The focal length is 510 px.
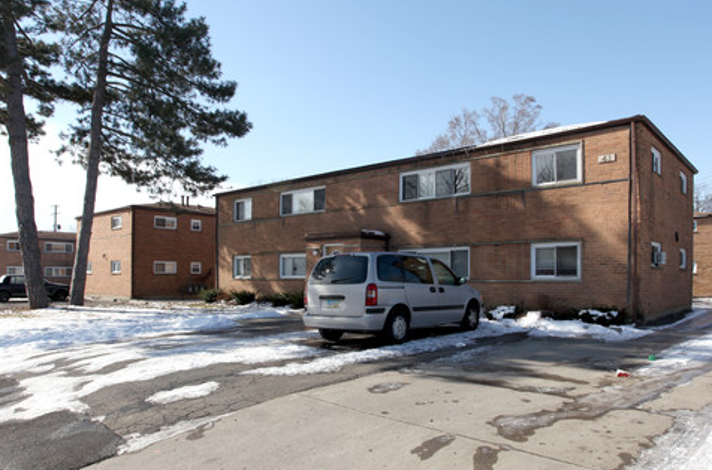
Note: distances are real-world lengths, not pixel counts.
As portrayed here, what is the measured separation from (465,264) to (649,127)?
6.67m

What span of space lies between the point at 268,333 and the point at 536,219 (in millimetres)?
8326

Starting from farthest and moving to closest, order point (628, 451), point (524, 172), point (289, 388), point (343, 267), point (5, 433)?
point (524, 172) → point (343, 267) → point (289, 388) → point (5, 433) → point (628, 451)

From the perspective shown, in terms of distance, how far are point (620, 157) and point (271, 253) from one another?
15006mm

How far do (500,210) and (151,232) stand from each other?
2425 cm

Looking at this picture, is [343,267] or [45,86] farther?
[45,86]

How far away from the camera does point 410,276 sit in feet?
32.7

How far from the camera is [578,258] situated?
14.1 meters

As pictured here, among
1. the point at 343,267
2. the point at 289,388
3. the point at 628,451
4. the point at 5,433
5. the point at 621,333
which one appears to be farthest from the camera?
the point at 621,333

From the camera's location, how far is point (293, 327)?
13.5 metres

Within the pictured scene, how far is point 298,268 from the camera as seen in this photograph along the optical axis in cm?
2201

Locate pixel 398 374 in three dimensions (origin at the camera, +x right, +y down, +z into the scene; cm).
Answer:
(58, 189, 694)

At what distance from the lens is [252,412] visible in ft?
17.5

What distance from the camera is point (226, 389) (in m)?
6.20

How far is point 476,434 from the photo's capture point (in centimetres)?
457

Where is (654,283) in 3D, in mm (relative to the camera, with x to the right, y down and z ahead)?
(8649, 1399, 14508)

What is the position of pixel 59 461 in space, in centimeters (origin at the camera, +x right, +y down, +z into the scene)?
(-241, 184, 429)

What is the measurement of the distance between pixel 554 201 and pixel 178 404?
12.0 metres

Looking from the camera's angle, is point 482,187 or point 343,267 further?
point 482,187

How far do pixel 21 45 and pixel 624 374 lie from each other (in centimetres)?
2205

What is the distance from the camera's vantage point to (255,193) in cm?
2445

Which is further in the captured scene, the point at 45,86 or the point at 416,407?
the point at 45,86

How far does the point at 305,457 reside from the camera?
4214 millimetres
